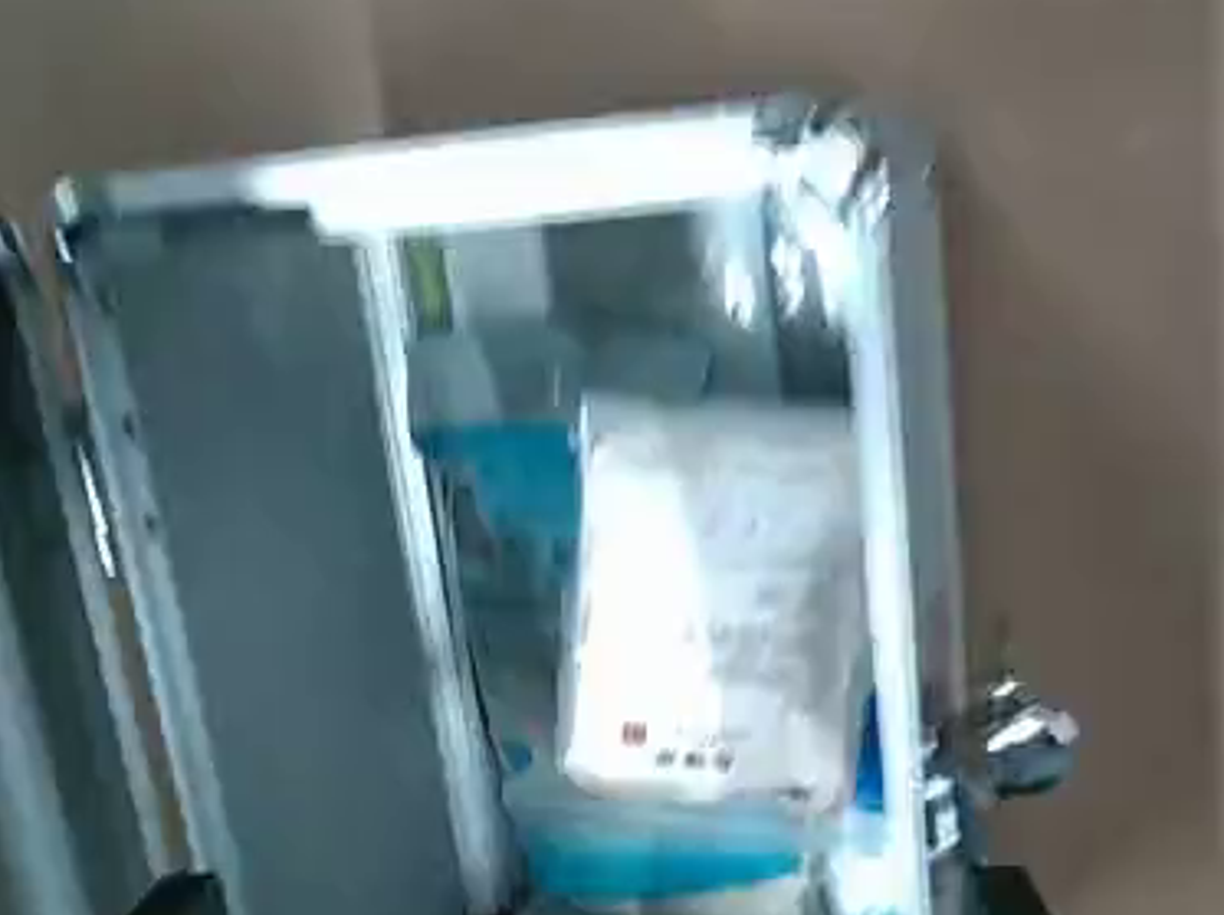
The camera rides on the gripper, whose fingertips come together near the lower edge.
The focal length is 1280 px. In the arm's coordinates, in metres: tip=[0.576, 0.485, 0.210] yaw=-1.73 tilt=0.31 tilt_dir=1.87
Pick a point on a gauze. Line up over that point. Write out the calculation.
Gauze: pixel (713, 598)
Spot straight below the gripper: (815, 529)
Gap right in the image: about -0.023 m
Gap up in the image: about -0.017 m
Image right, in the arm's axes = (cos(yaw), sin(yaw)) = (cos(-1.73), sin(-1.73)) = (-0.159, -0.987)
Image up, in the arm's axes = (-sin(yaw), cos(yaw)) = (0.987, -0.159)
Move = gap right * image right + gap up * image up = -0.023 * (-0.159, -0.987) + (-0.017) * (0.987, -0.159) = (-0.013, 0.025) m
Target = tip + move = (0.576, 0.485) + (-0.013, 0.025) = (0.563, 0.510) m
Distance to move = sqrt((-0.013)^2 + 0.025^2) = 0.028 m
Lined up to begin with (within 0.02 m)? 0.028 >= 0.02, so no
